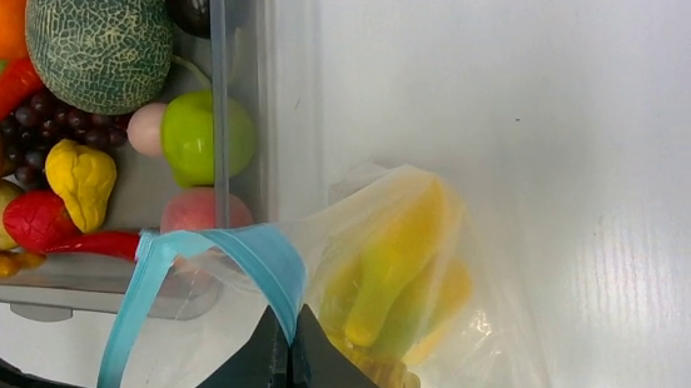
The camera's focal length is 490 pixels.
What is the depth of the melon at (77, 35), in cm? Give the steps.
Physical size ≈ 10.7 cm
Edge pixels: (26, 35), (172, 35)
Apparent size = 172 - 26 = 146 px
Depth = focal length * physical size / apparent size = 490 * 10.7 / 146 = 35.9 cm
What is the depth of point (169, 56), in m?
0.40
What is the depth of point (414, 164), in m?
0.34
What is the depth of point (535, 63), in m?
0.30
